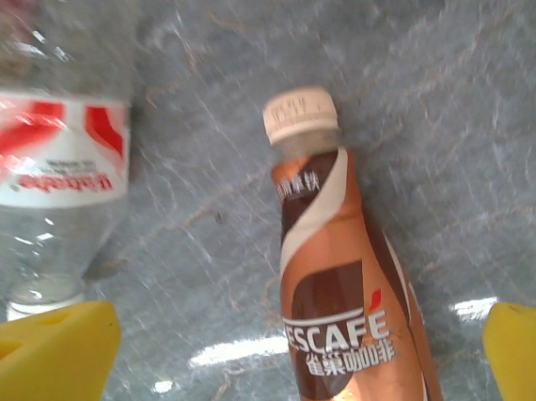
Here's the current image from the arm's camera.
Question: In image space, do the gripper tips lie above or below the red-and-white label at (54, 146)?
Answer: below

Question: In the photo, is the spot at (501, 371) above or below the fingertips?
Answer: below

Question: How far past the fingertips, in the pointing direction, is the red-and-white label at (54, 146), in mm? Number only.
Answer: 74

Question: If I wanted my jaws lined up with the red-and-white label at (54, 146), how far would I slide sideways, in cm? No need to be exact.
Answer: 10 to the left

